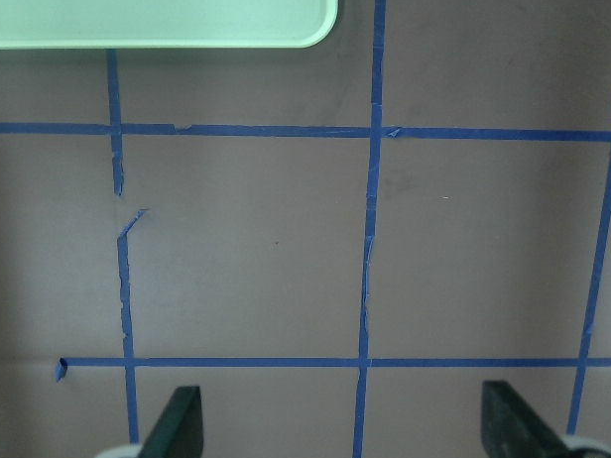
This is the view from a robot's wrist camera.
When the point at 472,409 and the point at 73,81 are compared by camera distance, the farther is the point at 472,409.
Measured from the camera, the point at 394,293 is forty-seven centimetres away.
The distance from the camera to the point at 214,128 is forty-three centimetres.
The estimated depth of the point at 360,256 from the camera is forty-six centimetres.
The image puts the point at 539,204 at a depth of forty-six centimetres.
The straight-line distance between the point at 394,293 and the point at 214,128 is twenty-four centimetres.
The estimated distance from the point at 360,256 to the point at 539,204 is eighteen centimetres.
